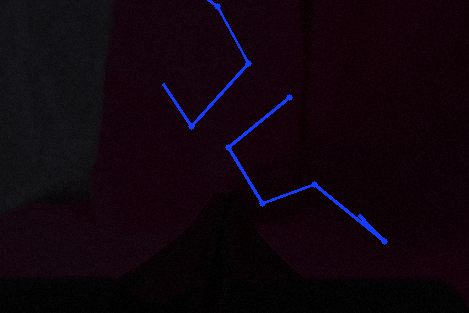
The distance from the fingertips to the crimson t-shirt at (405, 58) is 3 inches.
